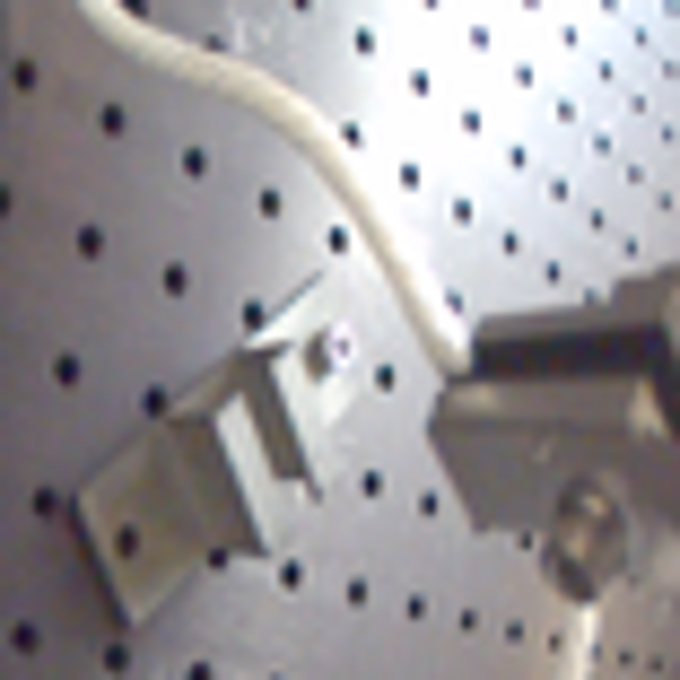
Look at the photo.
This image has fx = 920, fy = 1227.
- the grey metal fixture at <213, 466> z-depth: 210 millimetres
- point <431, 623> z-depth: 279 millimetres
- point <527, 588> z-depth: 309 millimetres
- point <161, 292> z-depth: 225 millimetres
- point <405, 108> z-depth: 281 millimetres
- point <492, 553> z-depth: 298 millimetres
